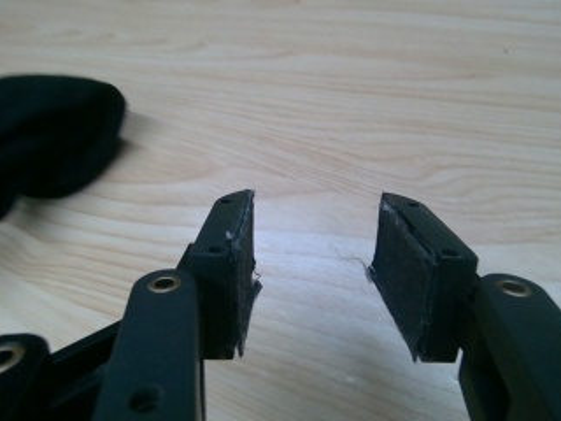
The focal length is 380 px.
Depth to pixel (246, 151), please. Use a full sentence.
The camera is separated from pixel (246, 151) by 191 millimetres.

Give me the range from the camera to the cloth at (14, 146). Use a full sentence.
By my estimate, the cloth at (14, 146) is 171 millimetres from the camera.

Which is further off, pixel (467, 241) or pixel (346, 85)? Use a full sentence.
Seen from the camera, of pixel (467, 241) and pixel (346, 85) the further one is pixel (346, 85).

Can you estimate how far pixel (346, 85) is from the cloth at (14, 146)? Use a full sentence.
Measured in 3D, the distance from the cloth at (14, 146) to pixel (346, 85) is 165 millimetres.

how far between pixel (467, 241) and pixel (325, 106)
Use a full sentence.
As the crow flies, pixel (467, 241) to pixel (325, 106) is 101 millimetres.

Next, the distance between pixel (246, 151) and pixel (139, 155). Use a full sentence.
Pixel (246, 151) and pixel (139, 155) are 59 millimetres apart.

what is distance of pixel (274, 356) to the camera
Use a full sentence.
Pixel (274, 356) appears at a camera distance of 131 millimetres.

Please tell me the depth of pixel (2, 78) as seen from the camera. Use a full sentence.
The image puts pixel (2, 78) at a depth of 193 millimetres.

